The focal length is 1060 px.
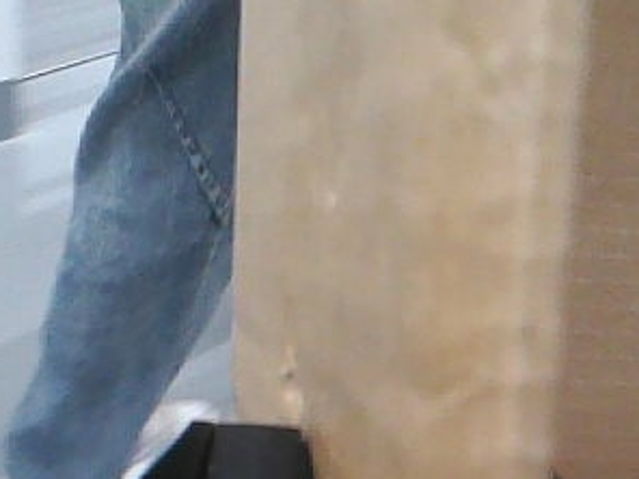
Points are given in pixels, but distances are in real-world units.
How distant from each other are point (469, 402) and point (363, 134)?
38 millimetres

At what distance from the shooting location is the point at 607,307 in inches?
12.65

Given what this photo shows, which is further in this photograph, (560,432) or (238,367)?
(560,432)

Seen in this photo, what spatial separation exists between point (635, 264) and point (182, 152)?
0.61 m

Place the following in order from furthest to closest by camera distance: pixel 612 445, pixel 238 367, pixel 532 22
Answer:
1. pixel 612 445
2. pixel 238 367
3. pixel 532 22

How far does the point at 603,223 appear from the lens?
1.051 ft

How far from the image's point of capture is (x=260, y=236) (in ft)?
0.60

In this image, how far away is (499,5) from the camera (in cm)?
7.5

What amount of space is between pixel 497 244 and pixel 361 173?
0.111ft

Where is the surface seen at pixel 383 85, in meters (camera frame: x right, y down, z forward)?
(0.006, -0.014, 0.098)

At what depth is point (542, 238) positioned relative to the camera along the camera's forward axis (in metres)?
0.07

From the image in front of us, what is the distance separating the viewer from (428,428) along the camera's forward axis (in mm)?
80

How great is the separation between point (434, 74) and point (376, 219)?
18 mm

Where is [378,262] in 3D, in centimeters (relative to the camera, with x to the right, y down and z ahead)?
(0.5, 0.2, 9.6)

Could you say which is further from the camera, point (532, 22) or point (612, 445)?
point (612, 445)

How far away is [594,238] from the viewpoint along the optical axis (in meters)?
0.32

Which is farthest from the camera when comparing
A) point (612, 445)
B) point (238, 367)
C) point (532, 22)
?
point (612, 445)

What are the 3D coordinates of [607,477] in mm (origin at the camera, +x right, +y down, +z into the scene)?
(87, 72, 323)

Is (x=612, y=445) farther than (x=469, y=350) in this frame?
Yes

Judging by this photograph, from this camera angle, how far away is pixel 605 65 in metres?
0.32

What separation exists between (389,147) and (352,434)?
2.6 cm

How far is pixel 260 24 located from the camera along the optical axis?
0.21m
